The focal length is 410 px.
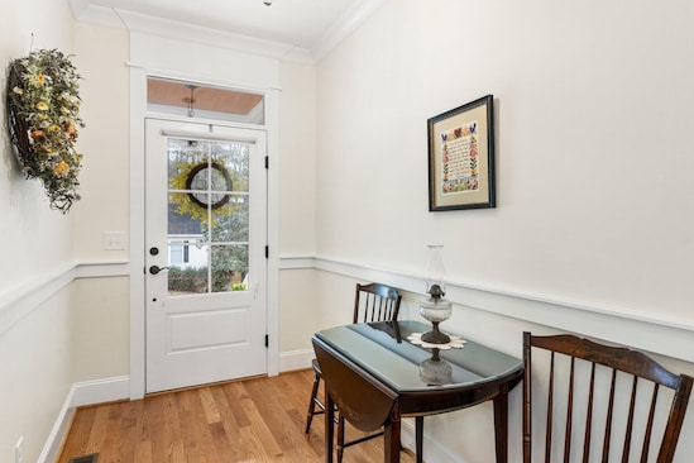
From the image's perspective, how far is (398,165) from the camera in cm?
238

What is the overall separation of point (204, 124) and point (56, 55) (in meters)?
1.45

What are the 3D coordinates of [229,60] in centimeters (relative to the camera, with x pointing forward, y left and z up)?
(318, 94, 136)

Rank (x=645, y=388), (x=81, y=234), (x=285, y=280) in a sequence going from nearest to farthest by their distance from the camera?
(x=645, y=388), (x=81, y=234), (x=285, y=280)

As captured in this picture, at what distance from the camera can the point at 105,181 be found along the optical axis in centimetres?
283

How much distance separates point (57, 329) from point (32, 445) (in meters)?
0.68

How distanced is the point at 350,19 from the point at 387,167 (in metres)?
1.15

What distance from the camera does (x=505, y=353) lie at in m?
1.72

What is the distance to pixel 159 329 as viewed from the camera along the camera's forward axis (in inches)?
119

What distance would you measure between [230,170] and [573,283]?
101 inches

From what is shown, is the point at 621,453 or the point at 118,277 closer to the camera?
the point at 621,453

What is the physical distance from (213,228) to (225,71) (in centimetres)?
124

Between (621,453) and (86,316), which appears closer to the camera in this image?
(621,453)

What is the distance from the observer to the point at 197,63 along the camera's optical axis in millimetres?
3078

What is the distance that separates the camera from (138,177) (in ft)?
9.55

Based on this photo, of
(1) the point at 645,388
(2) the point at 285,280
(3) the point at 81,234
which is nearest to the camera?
(1) the point at 645,388

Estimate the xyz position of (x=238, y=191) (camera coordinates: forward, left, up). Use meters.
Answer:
(3.25, 0.87, 0.32)

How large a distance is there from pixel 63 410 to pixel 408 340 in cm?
210

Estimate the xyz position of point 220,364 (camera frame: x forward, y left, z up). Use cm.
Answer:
(320, 98, -103)

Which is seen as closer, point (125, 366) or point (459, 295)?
point (459, 295)

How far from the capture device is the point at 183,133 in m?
3.03

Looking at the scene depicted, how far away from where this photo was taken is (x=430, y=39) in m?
2.11

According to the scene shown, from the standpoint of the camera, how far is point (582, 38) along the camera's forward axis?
4.61 ft
